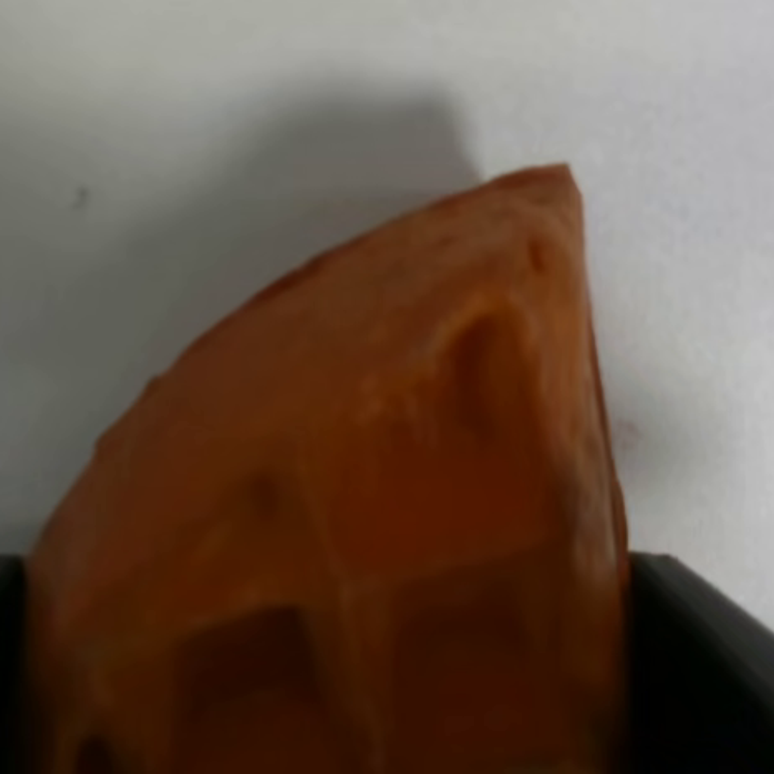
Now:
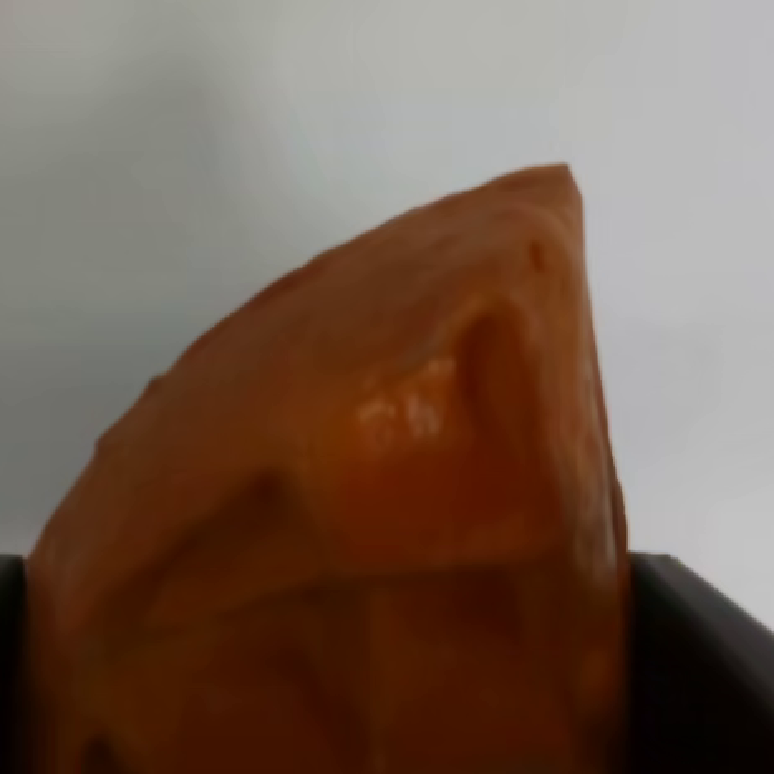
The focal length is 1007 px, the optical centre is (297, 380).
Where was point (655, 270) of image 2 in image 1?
[771, 13]
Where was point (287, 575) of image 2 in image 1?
moved
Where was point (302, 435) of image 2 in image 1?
moved
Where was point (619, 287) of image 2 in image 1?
[704, 46]
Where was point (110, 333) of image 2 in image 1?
out of view
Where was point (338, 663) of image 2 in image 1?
moved
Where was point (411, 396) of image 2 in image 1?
moved
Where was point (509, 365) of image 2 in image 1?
moved
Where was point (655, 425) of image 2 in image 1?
[751, 293]
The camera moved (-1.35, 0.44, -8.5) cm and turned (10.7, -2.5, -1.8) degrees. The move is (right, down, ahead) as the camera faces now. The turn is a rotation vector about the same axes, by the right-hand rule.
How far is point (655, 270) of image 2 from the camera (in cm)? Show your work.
Match in image 1: (771, 13)
Lens distortion: small
Corrected for the turn = (771, 13) rotated by (-10.7, 2.5, 1.8) degrees = (810, 224)
Parallax in x = 810 - 655 = 155 px
Pixels from centre = 810 - 297 = 513 px
Depth = (focal length * move right - pixels from centre * move ahead) / parallax = (1007 * (-1.35) - 513 * (-8.5)) / 155 = (-1359.45 - (-4360.5)) / 155 = 3001.05 / 155 = 19.4 cm
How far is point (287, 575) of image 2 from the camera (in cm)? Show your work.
Match in image 1: it moved, so can't triangulate
Depth by eye ≈ 9.2 cm
